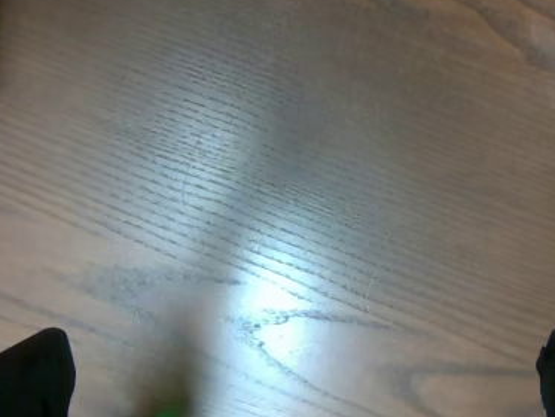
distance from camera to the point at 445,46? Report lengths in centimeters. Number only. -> 24
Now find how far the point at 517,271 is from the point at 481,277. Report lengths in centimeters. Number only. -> 2
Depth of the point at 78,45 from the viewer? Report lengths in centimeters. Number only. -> 25
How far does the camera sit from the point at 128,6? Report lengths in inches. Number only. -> 10
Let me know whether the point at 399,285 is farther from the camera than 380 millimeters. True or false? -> False.
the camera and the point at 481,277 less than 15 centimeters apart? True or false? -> False.
